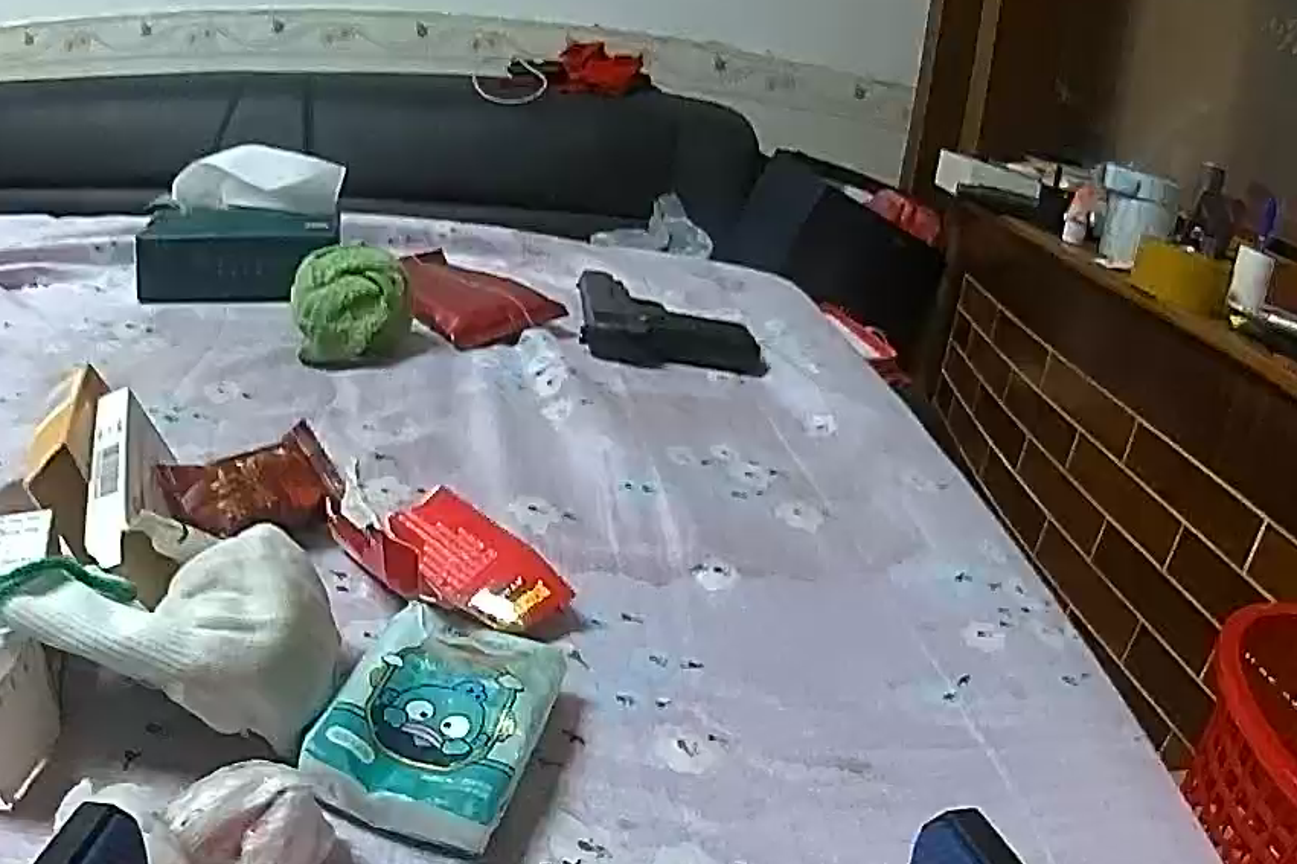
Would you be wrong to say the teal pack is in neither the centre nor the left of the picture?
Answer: Yes
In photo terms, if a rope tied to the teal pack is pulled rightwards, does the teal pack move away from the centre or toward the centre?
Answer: Toward the centre
